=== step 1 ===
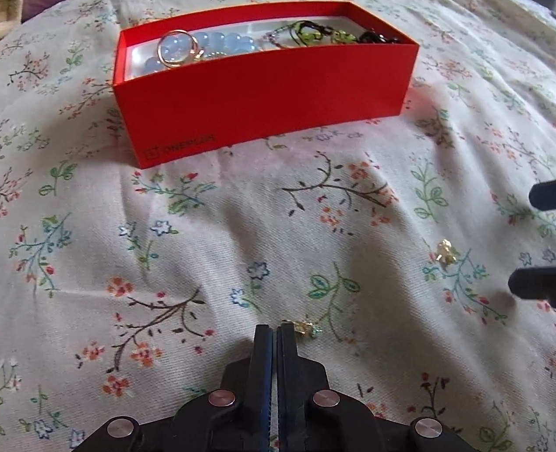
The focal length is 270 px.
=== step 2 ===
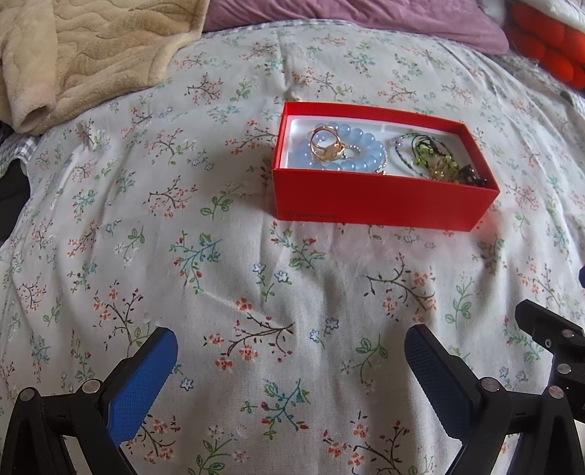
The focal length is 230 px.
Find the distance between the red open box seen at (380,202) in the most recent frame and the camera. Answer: 19.2 cm.
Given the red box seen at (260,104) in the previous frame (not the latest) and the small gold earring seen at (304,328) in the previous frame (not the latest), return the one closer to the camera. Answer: The small gold earring.
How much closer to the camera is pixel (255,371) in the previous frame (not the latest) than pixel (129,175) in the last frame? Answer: 18.1 cm.
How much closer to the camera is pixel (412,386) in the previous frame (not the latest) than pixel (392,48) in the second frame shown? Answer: 22.7 cm.
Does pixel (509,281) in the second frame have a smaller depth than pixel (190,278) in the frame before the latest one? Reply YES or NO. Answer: NO.
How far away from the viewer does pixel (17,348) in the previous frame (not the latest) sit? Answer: 10.6 cm.
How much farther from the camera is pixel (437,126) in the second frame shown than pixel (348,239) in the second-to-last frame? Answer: 7.0 cm.
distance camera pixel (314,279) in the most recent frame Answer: 19.0 cm.
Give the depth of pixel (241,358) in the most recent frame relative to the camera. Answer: 16.2 cm.
